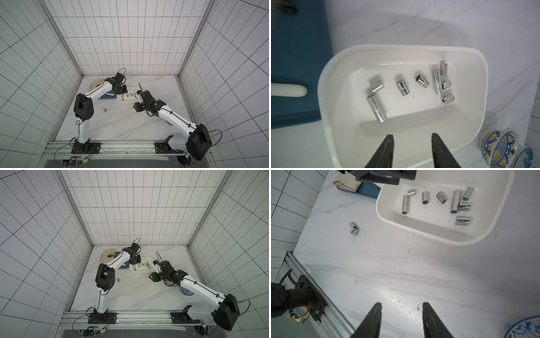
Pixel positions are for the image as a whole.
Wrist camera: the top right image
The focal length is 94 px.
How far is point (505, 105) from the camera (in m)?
0.31
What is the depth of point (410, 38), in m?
0.17
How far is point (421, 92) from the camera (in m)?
0.20
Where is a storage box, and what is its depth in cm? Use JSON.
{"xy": [402, 127], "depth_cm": 19.6}
